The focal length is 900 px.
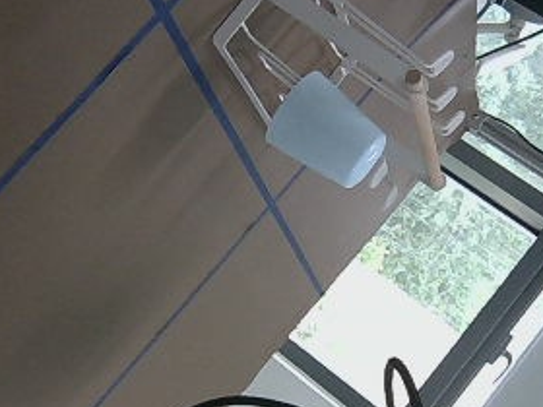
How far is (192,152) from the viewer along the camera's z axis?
86.2 centimetres

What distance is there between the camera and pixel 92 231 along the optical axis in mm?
809

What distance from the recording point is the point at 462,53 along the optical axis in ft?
4.195

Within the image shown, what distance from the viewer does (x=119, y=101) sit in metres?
0.730

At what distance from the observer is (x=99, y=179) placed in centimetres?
77.0

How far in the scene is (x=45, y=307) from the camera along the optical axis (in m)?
0.822

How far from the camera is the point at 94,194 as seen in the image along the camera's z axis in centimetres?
77.8

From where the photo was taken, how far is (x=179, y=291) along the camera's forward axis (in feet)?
3.335

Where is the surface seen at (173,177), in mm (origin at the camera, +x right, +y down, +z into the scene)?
(-91, -24, 860)

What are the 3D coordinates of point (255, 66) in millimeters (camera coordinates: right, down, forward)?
(-15, -127, 859)

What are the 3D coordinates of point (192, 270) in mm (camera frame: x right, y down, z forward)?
(-87, 75, 1010)

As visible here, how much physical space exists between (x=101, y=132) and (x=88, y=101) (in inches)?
1.59

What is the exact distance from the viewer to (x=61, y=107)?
2.236 ft
